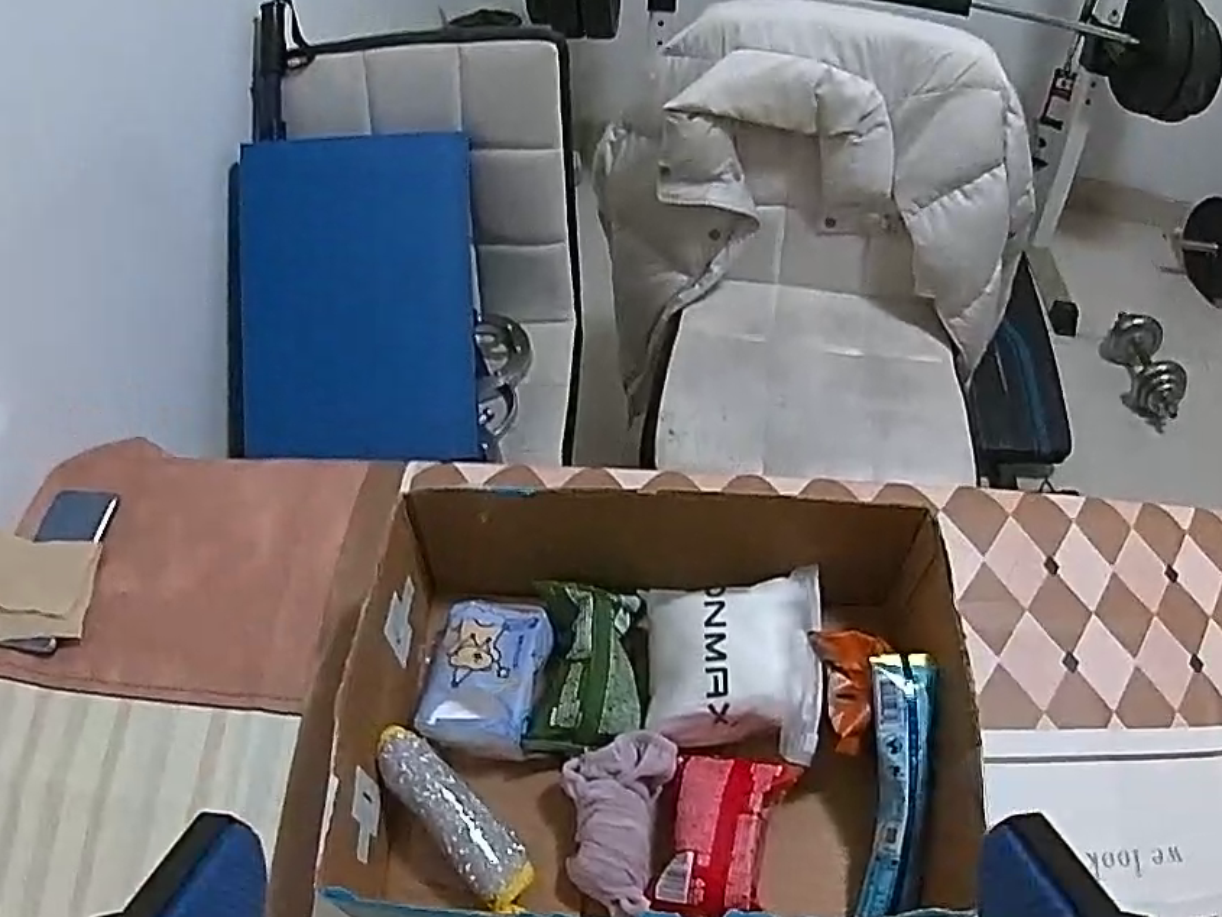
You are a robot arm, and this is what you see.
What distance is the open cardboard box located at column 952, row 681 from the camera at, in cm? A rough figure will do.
The open cardboard box located at column 952, row 681 sits about 47 centimetres away.
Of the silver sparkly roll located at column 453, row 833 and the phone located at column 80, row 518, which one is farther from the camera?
It's the phone.
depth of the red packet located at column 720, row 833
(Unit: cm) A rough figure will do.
The depth is 48 centimetres.
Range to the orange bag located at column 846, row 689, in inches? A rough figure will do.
Approximately 20 inches.
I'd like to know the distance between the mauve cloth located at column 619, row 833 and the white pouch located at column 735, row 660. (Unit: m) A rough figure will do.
Looks like 0.12 metres.
